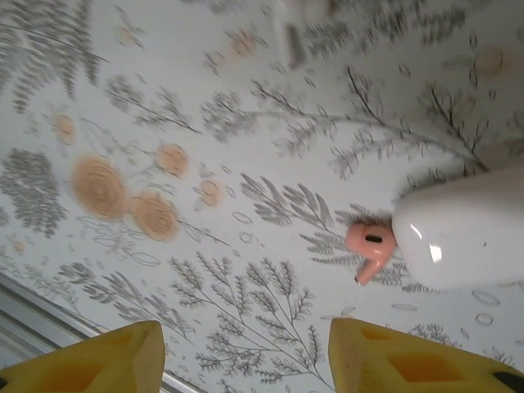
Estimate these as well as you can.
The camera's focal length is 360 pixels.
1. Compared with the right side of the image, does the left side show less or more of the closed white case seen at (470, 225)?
less
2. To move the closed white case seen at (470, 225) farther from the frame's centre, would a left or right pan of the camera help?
left
